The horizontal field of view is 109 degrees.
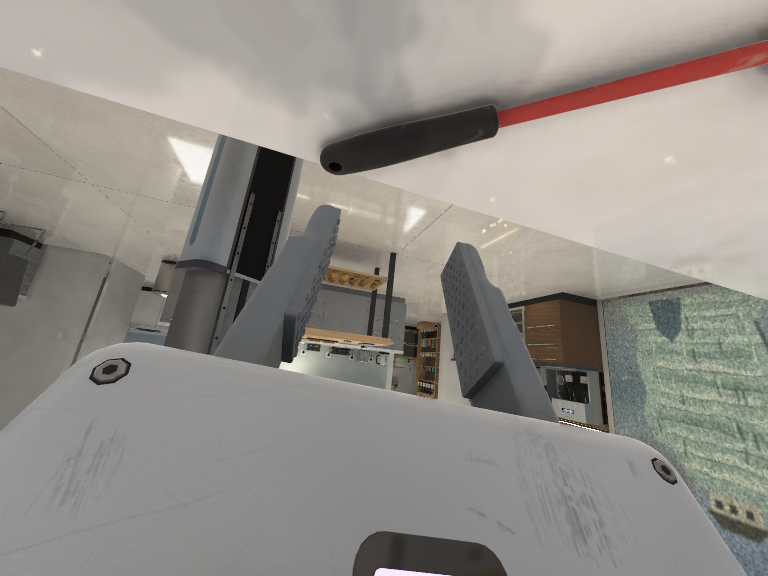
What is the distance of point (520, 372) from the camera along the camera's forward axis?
0.077 metres

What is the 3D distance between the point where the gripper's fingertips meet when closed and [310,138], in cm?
11.4

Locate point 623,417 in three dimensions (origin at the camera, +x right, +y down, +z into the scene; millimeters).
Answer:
(2664, 1440, 3083)

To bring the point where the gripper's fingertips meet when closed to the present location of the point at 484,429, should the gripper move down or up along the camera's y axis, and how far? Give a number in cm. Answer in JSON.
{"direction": "down", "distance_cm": 5.1}

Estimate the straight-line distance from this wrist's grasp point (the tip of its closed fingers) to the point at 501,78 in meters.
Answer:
0.100

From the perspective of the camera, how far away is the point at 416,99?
0.529 ft

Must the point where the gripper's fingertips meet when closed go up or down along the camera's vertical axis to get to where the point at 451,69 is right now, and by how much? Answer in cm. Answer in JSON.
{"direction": "up", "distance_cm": 8.6}

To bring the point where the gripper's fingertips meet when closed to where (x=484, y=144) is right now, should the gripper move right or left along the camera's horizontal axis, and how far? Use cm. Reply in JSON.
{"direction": "right", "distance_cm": 6.3}

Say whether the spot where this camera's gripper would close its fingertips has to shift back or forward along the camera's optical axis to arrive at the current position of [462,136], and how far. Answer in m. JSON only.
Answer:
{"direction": "forward", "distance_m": 0.021}

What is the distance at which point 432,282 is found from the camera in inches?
142.74

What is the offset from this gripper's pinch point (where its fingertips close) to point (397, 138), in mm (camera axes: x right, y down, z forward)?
(3, -67, 30)

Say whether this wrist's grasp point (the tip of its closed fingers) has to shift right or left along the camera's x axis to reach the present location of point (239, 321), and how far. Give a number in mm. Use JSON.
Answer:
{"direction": "left", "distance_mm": 40}

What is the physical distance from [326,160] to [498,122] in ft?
0.378

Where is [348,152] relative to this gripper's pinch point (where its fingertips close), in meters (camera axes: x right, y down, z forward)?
(-0.030, -0.066, 0.047)

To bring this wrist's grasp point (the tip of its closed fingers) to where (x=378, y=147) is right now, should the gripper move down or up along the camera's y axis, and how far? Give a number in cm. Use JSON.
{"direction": "up", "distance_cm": 6.5}

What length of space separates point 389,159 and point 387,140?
0.013 metres

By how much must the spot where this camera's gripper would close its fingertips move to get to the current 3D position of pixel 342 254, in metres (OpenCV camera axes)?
(-0.451, -0.333, 2.832)

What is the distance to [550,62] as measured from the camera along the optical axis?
0.135 metres

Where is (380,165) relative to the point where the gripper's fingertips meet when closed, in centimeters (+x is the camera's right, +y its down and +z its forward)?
(-0.8, -5.9, 5.1)
